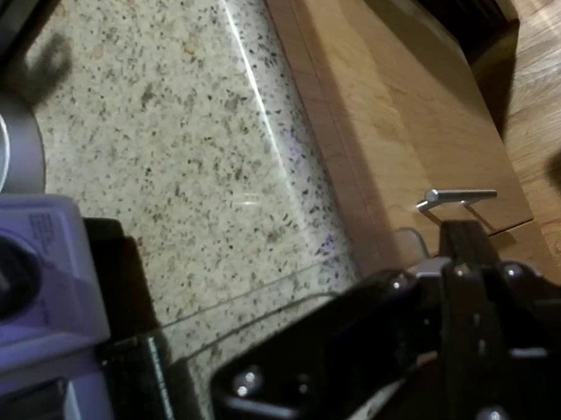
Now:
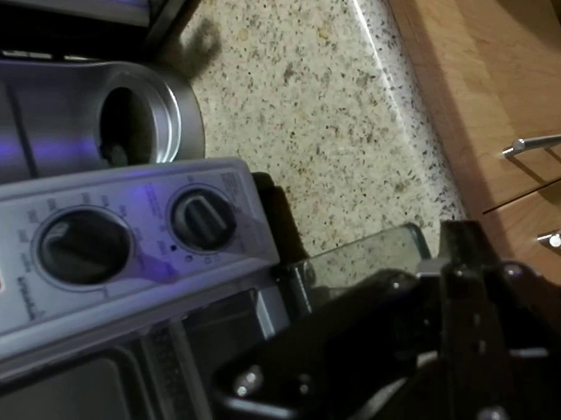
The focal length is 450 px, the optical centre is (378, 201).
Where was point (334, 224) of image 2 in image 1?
[193, 286]
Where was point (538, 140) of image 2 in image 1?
[453, 193]
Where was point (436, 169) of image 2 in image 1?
[319, 213]
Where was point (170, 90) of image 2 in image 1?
[0, 117]
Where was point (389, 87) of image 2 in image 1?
[263, 111]
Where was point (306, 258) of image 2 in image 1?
[156, 328]
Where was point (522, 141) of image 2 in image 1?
[435, 192]
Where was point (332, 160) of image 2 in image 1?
[193, 203]
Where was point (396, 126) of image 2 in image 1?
[270, 158]
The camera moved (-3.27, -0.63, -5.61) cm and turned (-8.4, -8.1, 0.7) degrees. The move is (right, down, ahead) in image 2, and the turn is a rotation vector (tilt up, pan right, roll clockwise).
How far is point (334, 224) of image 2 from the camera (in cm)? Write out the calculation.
Match in image 1: (193, 286)
Lens distortion: small
With the camera's turn undone = (193, 286) rotated by (8.4, 8.1, -0.7) degrees = (267, 218)
Disparity in x = 267 - 334 = -67 px
Pixels from centre = 267 - 378 = -111 px
Depth = (focal length * move right - pixels from centre * move ahead) / disparity = (450 * (-3.27) - (-111) * (-5.61)) / (-67) = (-1471.5 - 622.71) / (-67) = -2094.21 / (-67) = 31.3 cm
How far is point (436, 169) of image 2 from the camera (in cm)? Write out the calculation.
Match in image 1: (319, 213)
Lens distortion: small
With the camera's turn undone = (319, 213) rotated by (8.4, 8.1, -0.7) degrees = (383, 147)
Disparity in x = 383 - 436 = -53 px
Pixels from centre = 383 - 378 = 5 px
Depth = (focal length * move right - pixels from centre * move ahead) / disparity = (450 * (-3.27) - 5 * (-5.61)) / (-53) = (-1471.5 - (-28.05)) / (-53) = -1443.45 / (-53) = 27.2 cm
